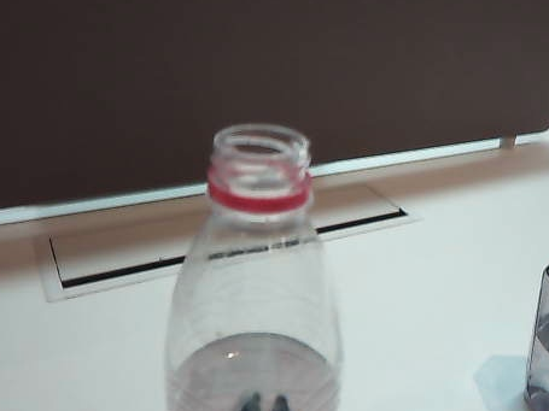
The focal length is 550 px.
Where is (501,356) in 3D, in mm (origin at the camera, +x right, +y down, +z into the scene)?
(178, 119, 421)

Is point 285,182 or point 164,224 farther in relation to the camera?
point 164,224

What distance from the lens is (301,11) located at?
1.997 ft

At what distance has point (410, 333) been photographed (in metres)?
0.44

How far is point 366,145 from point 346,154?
1.25 inches

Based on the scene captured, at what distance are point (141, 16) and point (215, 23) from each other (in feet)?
0.24

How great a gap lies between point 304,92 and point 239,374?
528 millimetres

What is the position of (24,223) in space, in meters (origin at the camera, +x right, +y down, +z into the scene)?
(-0.257, 0.019, 0.593)

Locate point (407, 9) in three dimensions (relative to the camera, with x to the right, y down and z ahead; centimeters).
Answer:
(16.4, -24.4, 66.7)

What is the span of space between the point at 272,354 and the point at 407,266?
0.39 m

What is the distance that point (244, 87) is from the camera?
0.62 metres

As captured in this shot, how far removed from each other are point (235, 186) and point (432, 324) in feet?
1.15

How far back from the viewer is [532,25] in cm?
77.0

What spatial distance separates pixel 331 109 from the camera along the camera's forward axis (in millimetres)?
687

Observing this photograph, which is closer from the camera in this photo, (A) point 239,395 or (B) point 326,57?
(A) point 239,395

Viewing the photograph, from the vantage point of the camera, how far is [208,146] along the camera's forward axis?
64.2cm

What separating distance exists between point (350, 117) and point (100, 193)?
0.32 meters

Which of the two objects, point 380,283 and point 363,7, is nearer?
point 380,283

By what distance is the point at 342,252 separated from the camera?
56.0 centimetres

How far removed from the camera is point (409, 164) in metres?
0.80

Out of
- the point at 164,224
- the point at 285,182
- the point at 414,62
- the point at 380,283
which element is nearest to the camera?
the point at 285,182

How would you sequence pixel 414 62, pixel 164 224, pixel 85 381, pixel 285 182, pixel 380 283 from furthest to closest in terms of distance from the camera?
pixel 414 62
pixel 164 224
pixel 380 283
pixel 85 381
pixel 285 182

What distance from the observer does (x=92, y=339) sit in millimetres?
432
